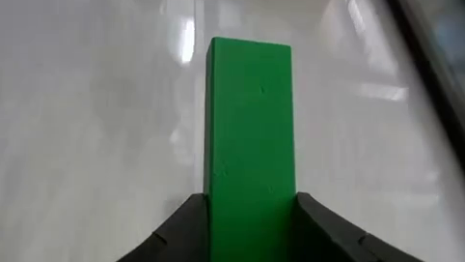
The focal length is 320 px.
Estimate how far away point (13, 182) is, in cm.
15.5
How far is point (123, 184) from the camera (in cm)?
16.8
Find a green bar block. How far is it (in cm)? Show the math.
Position in the image: (250, 146)
Edge pixels: (205, 175), (293, 172)
Apparent size = √((293 - 205)² + (175 - 172)²) = 88 px
Physical size ≈ 2.6 cm
Depth = focal length · physical size / apparent size = 320 · 2.6 / 88 = 9.5 cm
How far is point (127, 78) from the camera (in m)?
0.204
